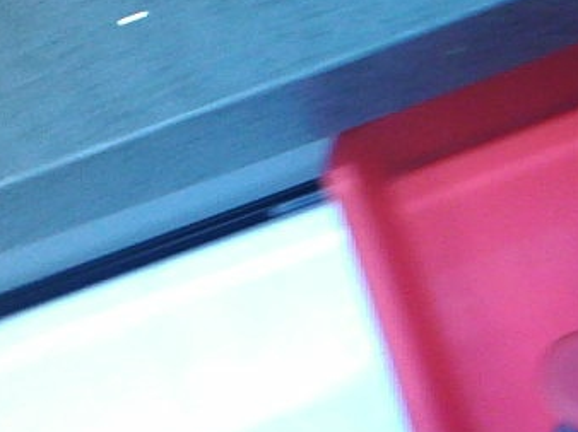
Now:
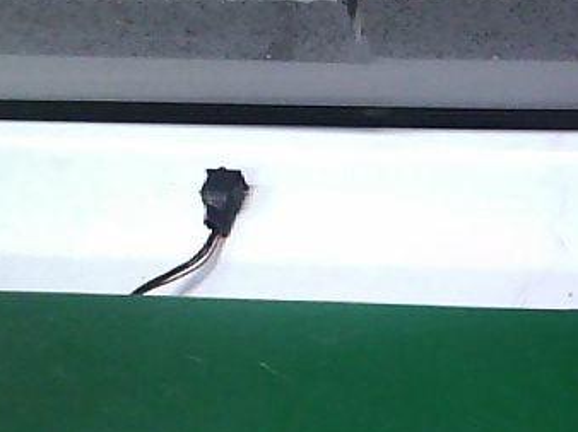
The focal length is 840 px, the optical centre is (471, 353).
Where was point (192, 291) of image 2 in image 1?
out of view
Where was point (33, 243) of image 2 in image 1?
out of view
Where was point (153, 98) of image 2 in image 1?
out of view
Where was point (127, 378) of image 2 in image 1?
out of view
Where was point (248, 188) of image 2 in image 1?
out of view
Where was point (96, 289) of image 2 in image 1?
out of view
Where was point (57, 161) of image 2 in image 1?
out of view
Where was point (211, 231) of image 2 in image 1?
out of view
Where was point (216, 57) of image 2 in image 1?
out of view
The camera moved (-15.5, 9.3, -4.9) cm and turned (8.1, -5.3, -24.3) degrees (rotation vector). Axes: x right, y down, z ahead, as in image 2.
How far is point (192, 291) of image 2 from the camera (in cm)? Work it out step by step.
Same point in image 1: out of view, so can't triangulate
Estimated depth ≈ 44.7 cm
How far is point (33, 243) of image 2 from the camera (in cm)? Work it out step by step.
Same point in image 1: out of view, so can't triangulate
Estimated depth ≈ 47.6 cm
